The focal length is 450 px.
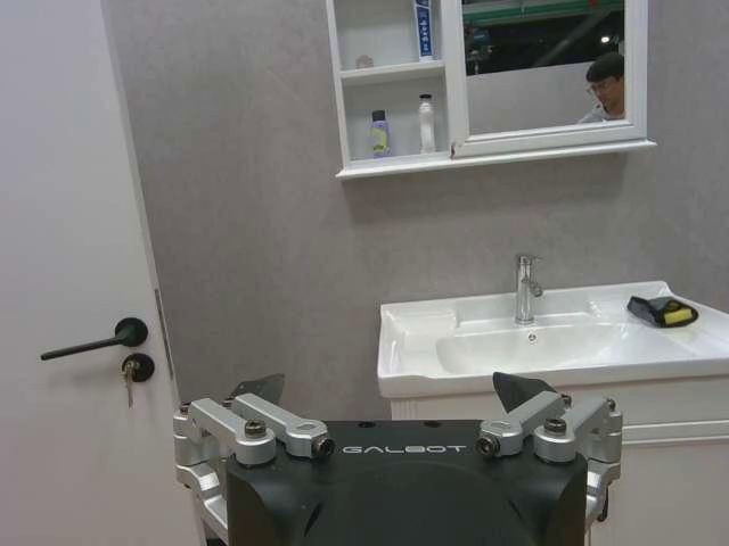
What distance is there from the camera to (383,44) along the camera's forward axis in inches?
4.71

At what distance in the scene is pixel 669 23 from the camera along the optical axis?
0.116 meters

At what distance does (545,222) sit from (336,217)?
60mm

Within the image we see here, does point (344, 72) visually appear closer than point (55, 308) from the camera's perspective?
No

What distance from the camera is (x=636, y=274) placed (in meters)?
0.129

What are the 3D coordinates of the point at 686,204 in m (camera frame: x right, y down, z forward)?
(0.089, -0.021, 0.124)

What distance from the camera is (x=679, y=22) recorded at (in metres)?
0.116

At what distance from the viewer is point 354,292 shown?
5.20 inches

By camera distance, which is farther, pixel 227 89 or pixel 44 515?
pixel 227 89

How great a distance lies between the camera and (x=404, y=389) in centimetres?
10.3

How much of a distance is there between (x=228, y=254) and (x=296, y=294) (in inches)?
0.90

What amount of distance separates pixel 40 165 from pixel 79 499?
78 mm

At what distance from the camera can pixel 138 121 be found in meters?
0.126

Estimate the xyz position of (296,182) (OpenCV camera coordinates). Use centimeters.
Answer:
(-2.0, -2.7, 12.7)

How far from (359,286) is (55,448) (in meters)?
0.085

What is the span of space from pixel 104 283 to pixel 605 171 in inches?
5.16

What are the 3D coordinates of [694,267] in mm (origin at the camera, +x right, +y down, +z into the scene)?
(93, -3, 128)

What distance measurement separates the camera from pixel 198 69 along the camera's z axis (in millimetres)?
123

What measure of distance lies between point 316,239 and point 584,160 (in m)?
0.078

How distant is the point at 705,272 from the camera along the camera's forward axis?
128 millimetres
